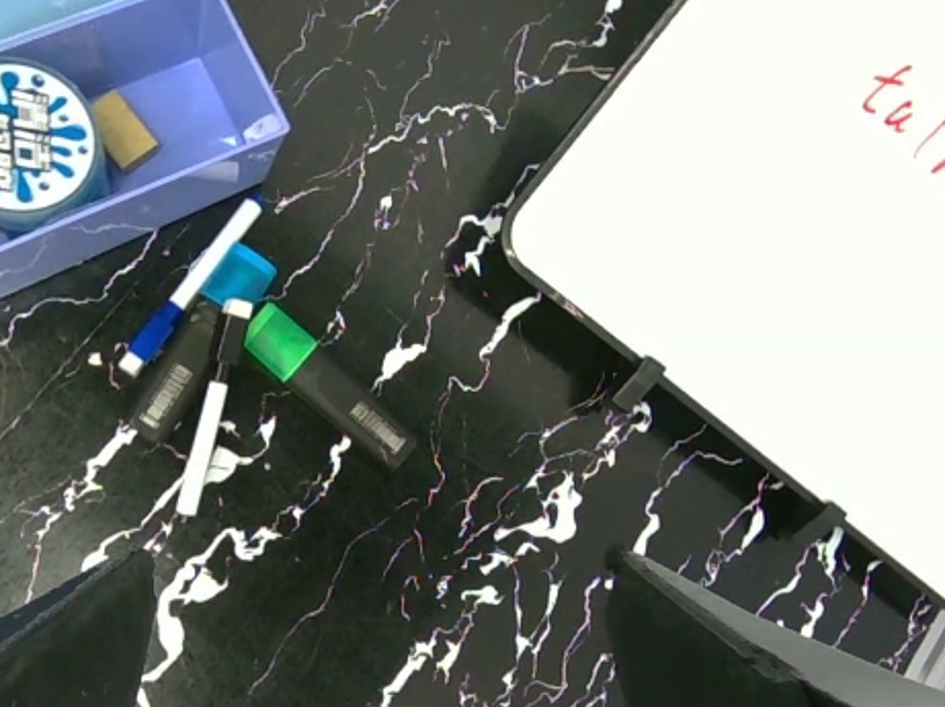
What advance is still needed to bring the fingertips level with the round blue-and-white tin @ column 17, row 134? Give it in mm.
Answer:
approx. 224 millimetres
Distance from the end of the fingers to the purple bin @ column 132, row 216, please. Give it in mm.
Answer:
approx. 276 millimetres
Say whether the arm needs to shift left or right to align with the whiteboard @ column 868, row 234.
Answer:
right
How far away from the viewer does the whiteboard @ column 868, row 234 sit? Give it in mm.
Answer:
approx. 393 millimetres
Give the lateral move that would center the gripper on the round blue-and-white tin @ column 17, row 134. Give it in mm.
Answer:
left: 143 millimetres
